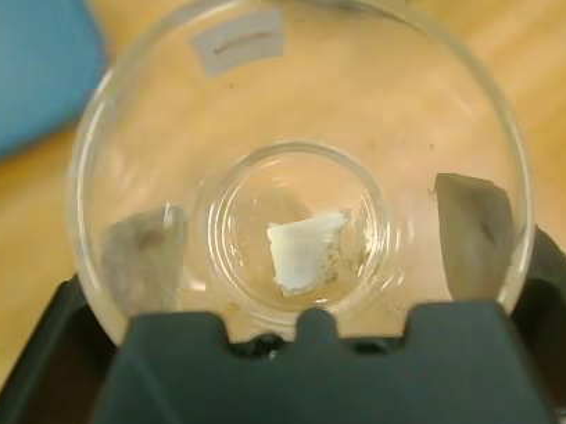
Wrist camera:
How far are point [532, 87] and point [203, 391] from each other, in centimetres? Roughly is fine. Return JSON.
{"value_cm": 21}
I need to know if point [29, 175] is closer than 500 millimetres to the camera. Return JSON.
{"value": true}
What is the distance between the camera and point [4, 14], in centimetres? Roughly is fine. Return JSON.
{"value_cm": 20}
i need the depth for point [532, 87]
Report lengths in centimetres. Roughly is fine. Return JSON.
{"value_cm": 19}
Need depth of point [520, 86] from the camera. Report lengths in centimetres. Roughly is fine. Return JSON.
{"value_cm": 19}
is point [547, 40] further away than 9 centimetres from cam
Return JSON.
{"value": true}
